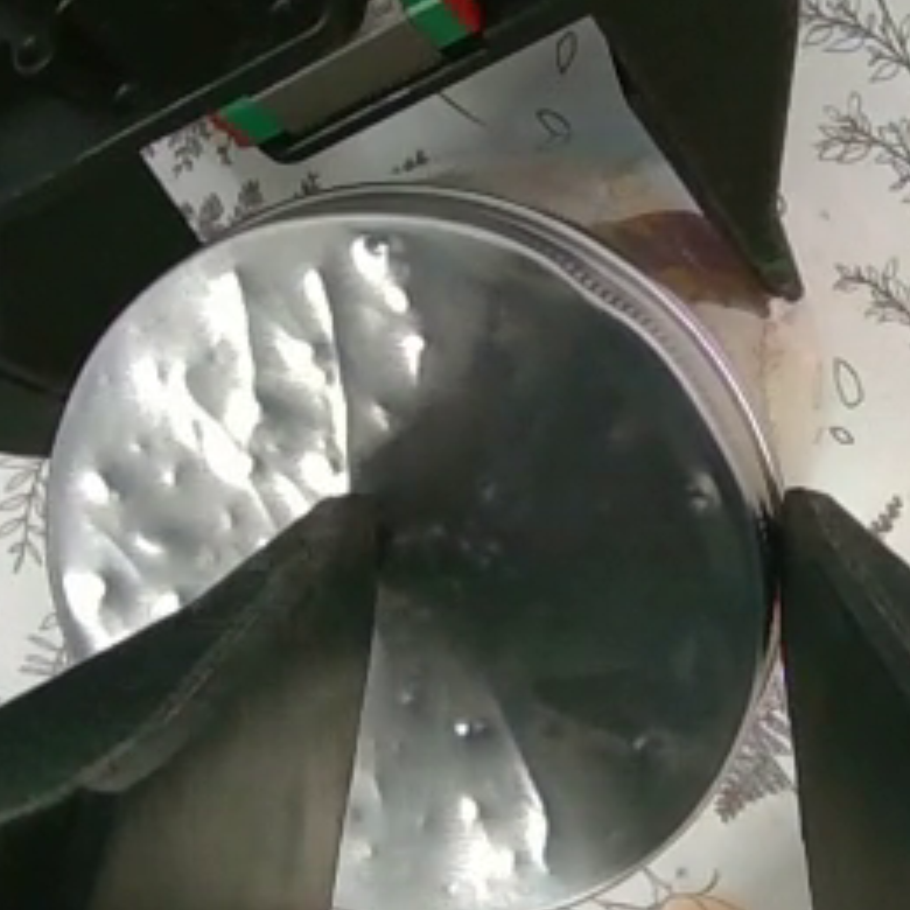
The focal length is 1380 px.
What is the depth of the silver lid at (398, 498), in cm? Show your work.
Physical span ~ 8.0 cm
Endpoints: (166, 279), (710, 794)
Apparent span = sqrt((710 - 166)**2 + (794 - 279)**2) = 749 px
Depth = focal length * physical span / apparent span = 1380 * 8.0 / 749 = 14.7 cm
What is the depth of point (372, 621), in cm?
14.4
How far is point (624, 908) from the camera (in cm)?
26.9
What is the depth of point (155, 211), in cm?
21.0
